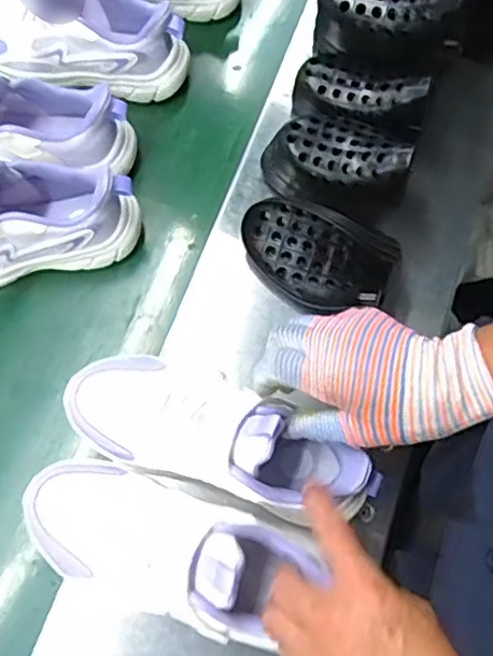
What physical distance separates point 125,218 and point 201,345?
0.473 ft

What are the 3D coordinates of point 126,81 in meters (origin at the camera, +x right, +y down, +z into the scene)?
(-0.126, -0.260, 0.668)

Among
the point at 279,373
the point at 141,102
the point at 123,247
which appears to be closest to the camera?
the point at 279,373

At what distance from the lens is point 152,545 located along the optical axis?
51.9 cm

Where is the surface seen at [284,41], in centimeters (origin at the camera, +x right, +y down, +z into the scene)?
(4.7, -34.9, 77.5)

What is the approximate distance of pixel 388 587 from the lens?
1.312 ft

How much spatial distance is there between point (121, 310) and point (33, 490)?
0.185m

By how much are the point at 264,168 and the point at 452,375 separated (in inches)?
11.40

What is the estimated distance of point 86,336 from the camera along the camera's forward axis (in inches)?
24.43

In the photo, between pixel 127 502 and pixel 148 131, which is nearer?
pixel 127 502

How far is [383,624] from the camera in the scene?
0.385 metres

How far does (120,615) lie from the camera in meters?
0.531

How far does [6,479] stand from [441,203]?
48.7 centimetres

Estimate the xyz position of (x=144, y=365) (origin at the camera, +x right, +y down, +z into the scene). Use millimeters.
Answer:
(-86, 30, 560)

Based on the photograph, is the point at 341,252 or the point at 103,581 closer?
the point at 103,581

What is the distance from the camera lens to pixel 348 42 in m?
0.624

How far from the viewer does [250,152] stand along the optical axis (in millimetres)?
669

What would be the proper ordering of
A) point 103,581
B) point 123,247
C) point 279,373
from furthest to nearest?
point 123,247, point 103,581, point 279,373

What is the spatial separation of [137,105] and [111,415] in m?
0.349

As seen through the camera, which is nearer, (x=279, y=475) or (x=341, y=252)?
(x=279, y=475)

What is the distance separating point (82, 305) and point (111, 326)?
3.4 cm

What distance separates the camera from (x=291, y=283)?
0.614 metres

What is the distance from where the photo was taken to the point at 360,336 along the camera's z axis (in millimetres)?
447
